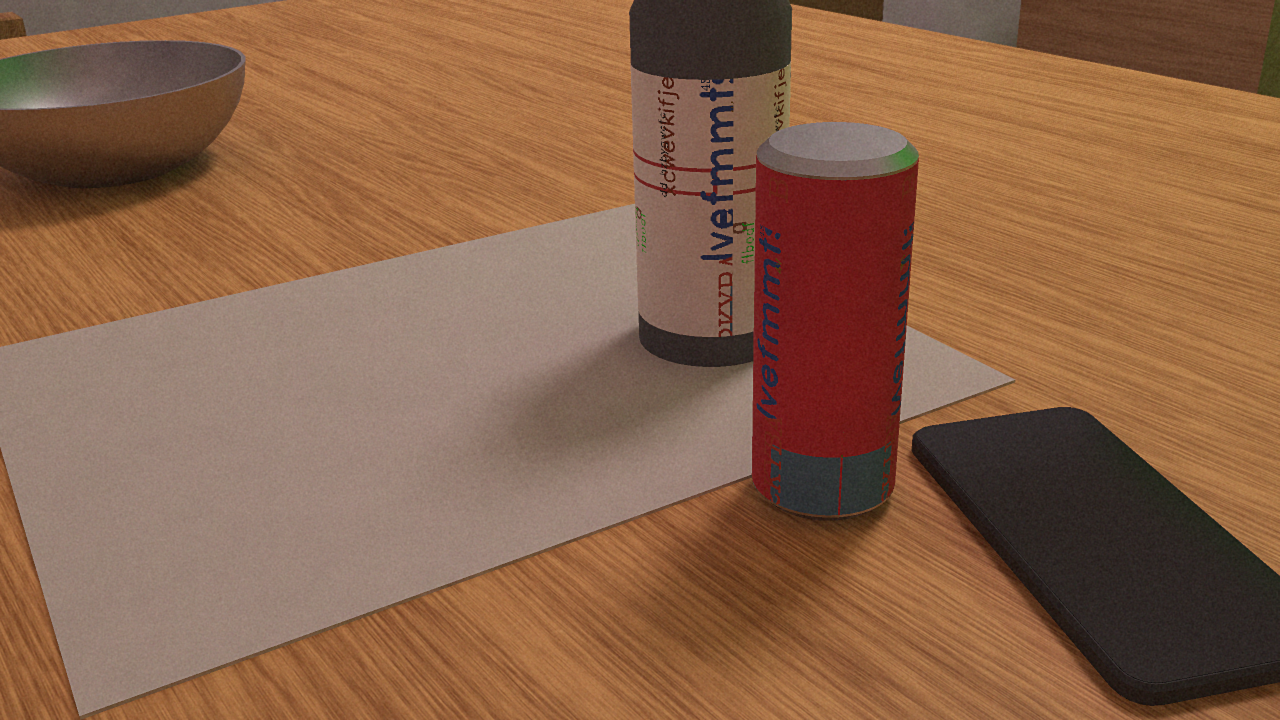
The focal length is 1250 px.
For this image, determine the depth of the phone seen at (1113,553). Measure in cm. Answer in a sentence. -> The camera sees the phone seen at (1113,553) at a depth of 41.5 centimeters.
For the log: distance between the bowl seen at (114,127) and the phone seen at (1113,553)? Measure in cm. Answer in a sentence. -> The 3D distance between the bowl seen at (114,127) and the phone seen at (1113,553) comes to 63.3 centimeters.
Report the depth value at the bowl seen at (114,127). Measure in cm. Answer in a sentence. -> The camera is separated from the bowl seen at (114,127) by 76.9 centimeters.
